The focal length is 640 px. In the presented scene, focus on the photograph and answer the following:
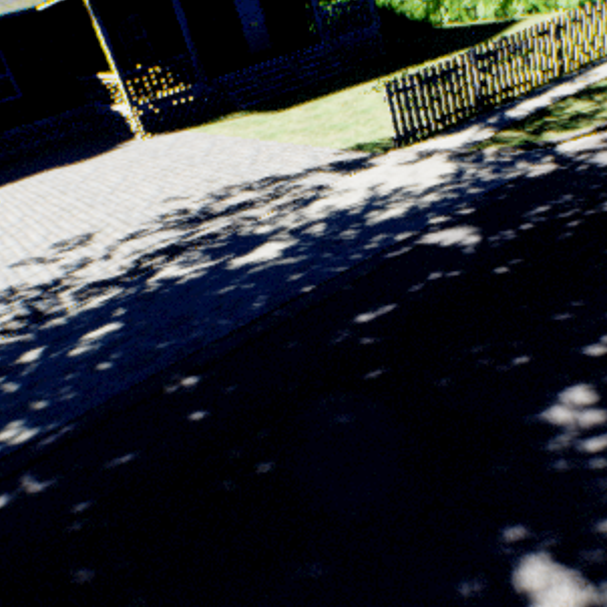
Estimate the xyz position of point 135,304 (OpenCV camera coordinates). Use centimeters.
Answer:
(-220, 0, 893)

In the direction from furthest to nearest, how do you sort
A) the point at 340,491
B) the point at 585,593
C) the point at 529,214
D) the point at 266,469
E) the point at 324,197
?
the point at 324,197 → the point at 529,214 → the point at 266,469 → the point at 340,491 → the point at 585,593

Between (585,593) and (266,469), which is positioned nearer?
(585,593)

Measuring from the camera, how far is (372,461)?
16.2ft

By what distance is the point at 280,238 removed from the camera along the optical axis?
31.5 feet

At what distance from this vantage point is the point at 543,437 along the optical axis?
4589 mm

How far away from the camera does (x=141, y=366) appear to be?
7.31m

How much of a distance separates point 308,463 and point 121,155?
16.3 metres

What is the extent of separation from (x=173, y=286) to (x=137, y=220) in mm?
4173

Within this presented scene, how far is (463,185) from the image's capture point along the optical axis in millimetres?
9450

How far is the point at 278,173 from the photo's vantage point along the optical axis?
42.8 ft

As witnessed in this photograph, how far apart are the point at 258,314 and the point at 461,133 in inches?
250

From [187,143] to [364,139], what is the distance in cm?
667

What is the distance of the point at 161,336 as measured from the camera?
7792 mm

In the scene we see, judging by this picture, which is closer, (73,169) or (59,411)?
(59,411)

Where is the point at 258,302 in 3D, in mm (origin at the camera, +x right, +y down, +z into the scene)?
(-505, -26, 7888)

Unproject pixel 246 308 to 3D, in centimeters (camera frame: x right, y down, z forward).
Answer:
(-64, 5, 783)

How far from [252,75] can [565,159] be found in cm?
1499

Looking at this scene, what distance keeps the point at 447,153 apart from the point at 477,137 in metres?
0.83

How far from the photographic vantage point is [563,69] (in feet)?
45.6

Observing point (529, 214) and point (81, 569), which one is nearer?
point (81, 569)

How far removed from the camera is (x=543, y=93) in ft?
41.7

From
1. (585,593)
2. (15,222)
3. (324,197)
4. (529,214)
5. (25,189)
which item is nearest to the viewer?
(585,593)
